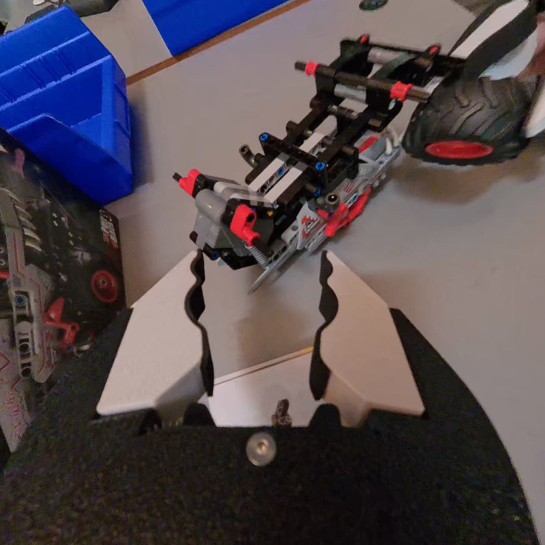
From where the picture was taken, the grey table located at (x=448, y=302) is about 17.8 centimeters away.
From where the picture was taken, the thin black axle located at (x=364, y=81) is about 14.0 centimeters away.
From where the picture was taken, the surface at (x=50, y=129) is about 19.8 centimeters away.
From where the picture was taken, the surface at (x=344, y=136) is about 15.1 centimeters away.
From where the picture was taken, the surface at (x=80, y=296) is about 17.6 centimeters away.
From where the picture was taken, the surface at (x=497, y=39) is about 15.5 centimeters away.
